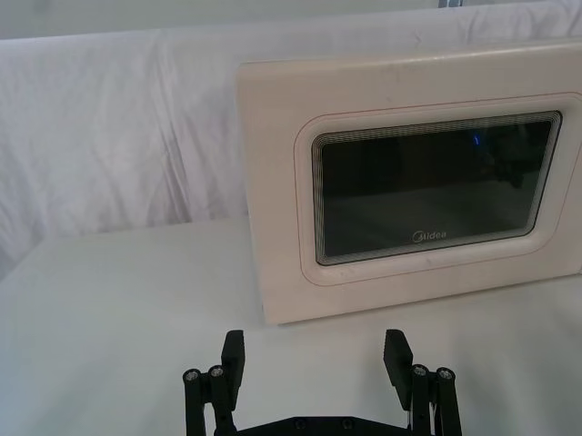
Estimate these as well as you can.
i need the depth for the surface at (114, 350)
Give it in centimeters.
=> ~37.2 cm.
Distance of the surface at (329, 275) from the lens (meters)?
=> ~0.342 m.
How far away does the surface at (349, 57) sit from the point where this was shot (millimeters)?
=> ~266 mm.
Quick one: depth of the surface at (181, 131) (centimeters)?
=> ~61.9 cm.
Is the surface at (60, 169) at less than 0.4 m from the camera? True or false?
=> False.
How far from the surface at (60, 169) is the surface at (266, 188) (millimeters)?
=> ~502 mm.
